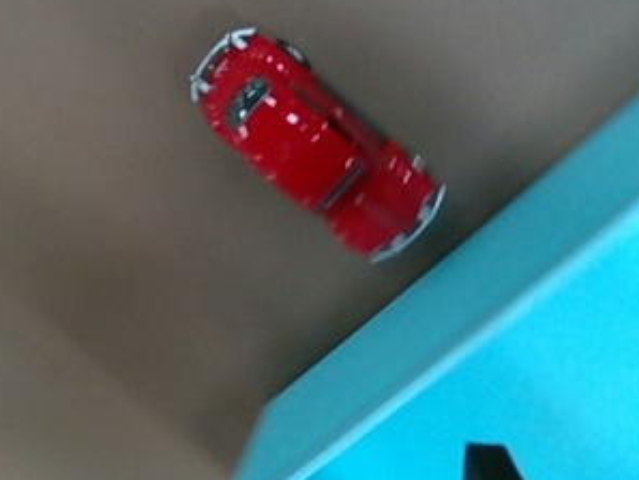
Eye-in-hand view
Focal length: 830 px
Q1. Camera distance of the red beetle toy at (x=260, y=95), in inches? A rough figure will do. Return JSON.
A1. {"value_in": 12}

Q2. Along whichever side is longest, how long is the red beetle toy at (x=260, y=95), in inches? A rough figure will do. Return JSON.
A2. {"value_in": 4}

